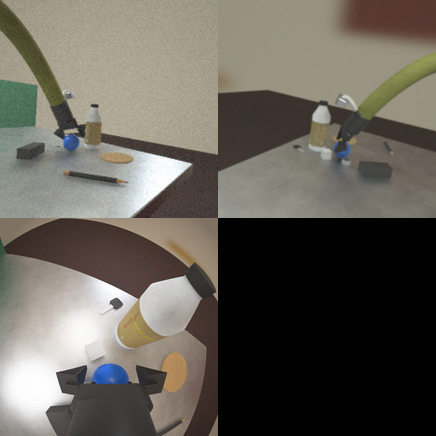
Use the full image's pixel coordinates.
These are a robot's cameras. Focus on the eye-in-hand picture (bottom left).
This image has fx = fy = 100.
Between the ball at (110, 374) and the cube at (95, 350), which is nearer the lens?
The ball.
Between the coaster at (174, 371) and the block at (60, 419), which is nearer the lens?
The block.
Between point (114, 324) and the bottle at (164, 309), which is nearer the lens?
The bottle at (164, 309).
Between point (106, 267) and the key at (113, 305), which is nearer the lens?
The key at (113, 305).
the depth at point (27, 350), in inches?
5.7in.
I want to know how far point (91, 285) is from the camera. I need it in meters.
0.222m.
